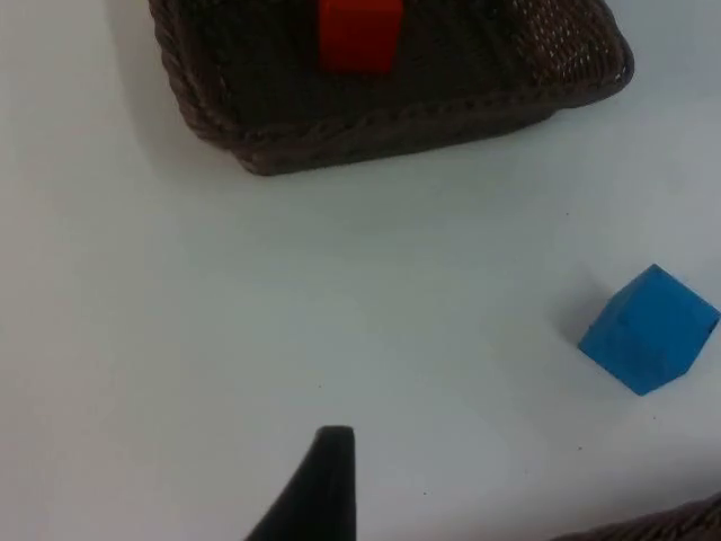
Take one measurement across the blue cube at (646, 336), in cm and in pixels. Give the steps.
Real size ≈ 6.8 cm
Edges: (616, 377), (685, 285)
Size in the image = √((685 - 616)² + (377 - 285)²) = 115 px
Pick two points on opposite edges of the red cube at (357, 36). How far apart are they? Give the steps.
Real size ≈ 5.1 cm
Edges: (319, 36), (398, 36)
Size in the image = 398 - 319 = 79 px
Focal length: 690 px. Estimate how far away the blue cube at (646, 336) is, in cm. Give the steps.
Distance from the camera = focal length × real size / size in the image = 690 × 6.8 / 115 = 40.8 cm
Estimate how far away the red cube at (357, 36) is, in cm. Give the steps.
Distance from the camera = focal length × real size / size in the image = 690 × 5.1 / 79 = 44.5 cm
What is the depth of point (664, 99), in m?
0.542
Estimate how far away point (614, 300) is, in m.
0.436
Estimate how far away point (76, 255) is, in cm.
40.7
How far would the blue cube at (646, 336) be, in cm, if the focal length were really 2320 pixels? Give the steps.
Distance from the camera = focal length × real size / size in the image = 2320 × 6.8 / 115 = 137.2 cm
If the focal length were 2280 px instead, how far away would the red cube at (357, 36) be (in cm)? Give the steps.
Distance from the camera = focal length × real size / size in the image = 2280 × 5.1 / 79 = 147.2 cm
